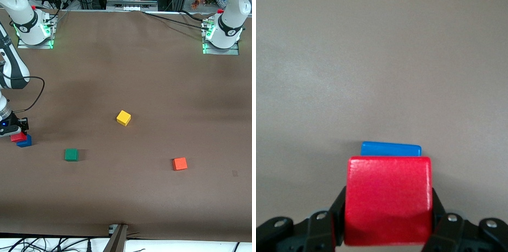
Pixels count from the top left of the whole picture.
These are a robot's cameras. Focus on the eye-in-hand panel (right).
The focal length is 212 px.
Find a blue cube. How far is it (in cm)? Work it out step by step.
Pixel: (390, 149)
Opposite edges: (361, 148), (421, 149)
Apparent size = sqrt((421 - 361)**2 + (149 - 148)**2) = 60 px
Physical size ~ 5.0 cm
Distance from the camera = focal length * physical size / apparent size = 212 * 5.0 / 60 = 17.7 cm
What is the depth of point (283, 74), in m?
0.22
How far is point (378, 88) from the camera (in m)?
0.22
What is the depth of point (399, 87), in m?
0.23
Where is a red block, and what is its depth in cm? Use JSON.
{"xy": [388, 197], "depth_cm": 11.8}
